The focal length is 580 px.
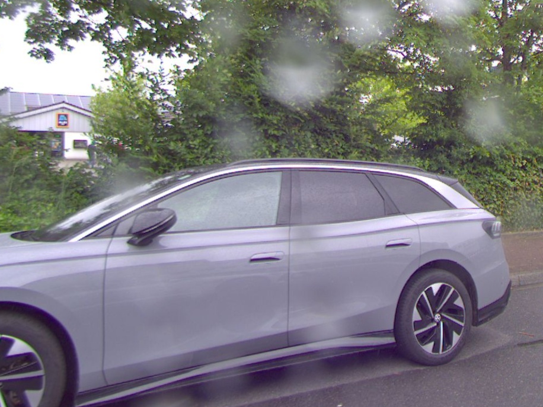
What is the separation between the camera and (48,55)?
1255 centimetres

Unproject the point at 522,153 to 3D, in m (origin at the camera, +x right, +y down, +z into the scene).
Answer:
(4.96, -0.93, 10.98)

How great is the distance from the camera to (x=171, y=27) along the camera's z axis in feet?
31.3

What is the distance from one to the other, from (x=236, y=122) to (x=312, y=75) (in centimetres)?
133

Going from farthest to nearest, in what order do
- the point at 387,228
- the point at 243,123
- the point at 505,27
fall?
the point at 505,27, the point at 243,123, the point at 387,228

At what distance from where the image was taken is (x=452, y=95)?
34.6 feet

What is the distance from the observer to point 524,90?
10.5m

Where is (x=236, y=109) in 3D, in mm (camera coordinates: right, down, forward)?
(-501, -1345, 8788)

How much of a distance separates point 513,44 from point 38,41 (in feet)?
33.3

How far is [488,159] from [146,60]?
21.2ft

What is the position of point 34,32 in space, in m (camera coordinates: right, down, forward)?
(-4.84, -3.41, 12.61)

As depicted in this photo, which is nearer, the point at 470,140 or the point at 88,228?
the point at 88,228

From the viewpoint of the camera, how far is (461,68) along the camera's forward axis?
34.4 ft

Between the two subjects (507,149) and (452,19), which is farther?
(507,149)

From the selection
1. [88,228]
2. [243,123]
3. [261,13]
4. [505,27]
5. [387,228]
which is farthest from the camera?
[505,27]

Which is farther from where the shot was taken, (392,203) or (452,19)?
(452,19)

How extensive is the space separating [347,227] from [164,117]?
5735mm

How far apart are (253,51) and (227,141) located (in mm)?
1820

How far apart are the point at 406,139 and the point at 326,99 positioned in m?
3.13

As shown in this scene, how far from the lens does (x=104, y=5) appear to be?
1165cm

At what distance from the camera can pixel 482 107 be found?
10628 millimetres

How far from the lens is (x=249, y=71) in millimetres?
8488

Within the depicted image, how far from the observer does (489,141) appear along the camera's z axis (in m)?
10.2
